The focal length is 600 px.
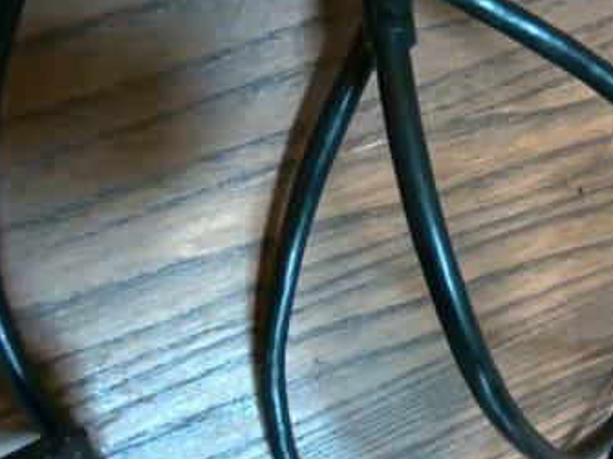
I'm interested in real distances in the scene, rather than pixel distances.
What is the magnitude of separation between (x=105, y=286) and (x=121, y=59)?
3.6cm

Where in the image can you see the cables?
(429, 238)

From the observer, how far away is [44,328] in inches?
3.96

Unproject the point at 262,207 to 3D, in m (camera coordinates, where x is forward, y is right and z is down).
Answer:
(0.106, -0.007, -0.004)

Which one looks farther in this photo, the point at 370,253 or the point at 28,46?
the point at 370,253

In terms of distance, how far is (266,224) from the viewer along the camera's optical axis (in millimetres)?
107

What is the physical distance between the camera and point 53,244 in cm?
9.7

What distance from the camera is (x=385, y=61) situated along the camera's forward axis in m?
0.087

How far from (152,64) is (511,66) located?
0.066 metres

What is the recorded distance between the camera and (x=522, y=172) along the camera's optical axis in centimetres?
12.2

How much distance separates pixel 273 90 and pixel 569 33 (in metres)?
0.062

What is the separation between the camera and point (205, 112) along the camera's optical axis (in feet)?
0.321

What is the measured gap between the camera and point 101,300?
102 mm

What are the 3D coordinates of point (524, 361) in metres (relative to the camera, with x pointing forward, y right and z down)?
(0.141, 0.054, 0.033)

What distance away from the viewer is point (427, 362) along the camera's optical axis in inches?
5.11

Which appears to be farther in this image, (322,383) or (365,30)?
(322,383)
